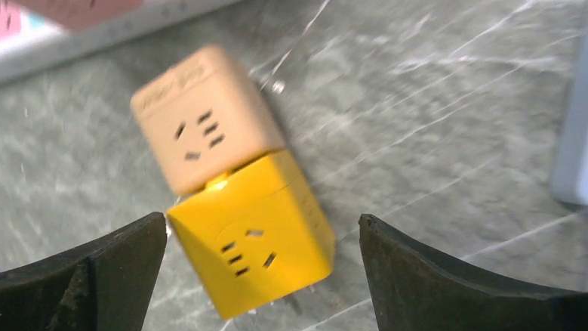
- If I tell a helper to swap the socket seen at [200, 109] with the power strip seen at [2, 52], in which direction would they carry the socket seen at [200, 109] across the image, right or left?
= left
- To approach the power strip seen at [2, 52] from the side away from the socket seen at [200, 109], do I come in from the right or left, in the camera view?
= left
